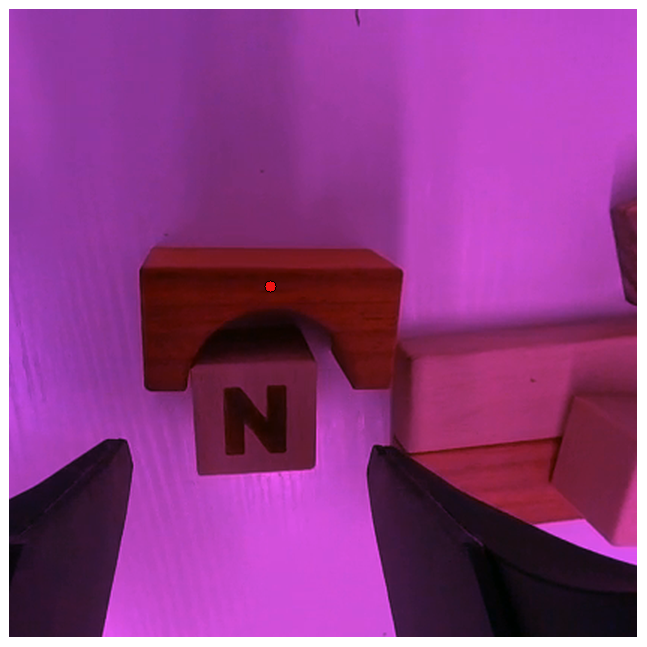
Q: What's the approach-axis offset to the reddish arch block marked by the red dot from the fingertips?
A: 2.1cm
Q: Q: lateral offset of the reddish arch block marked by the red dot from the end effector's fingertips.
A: Right by 0.6cm
